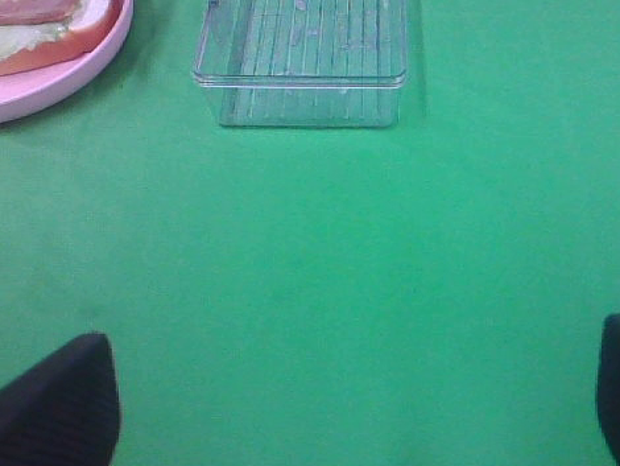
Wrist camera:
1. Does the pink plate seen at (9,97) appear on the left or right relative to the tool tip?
Left.
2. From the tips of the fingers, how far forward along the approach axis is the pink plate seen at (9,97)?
32.4 centimetres.
